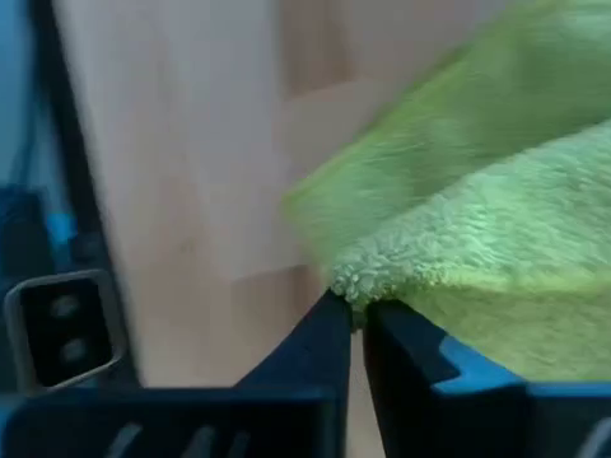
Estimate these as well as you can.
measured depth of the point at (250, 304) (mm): 182
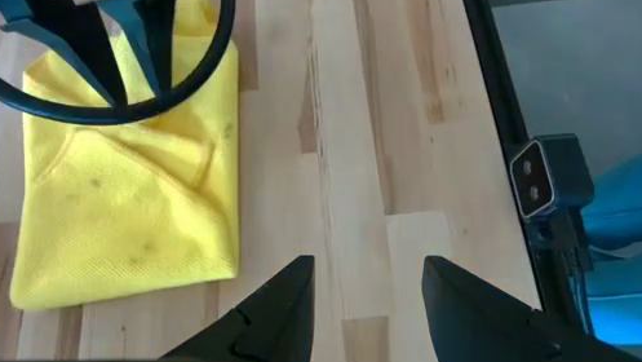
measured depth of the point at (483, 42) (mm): 349
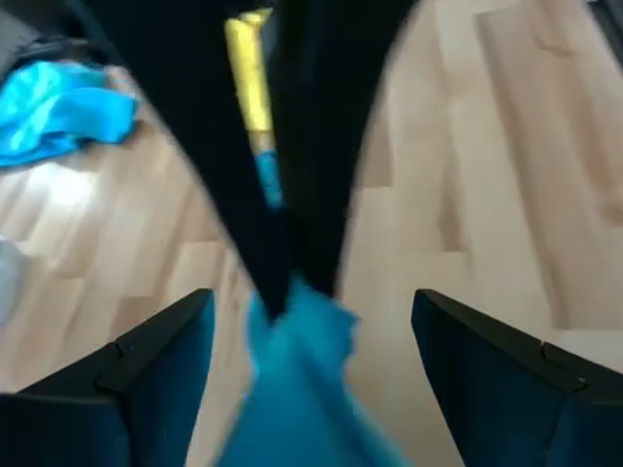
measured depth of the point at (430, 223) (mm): 314
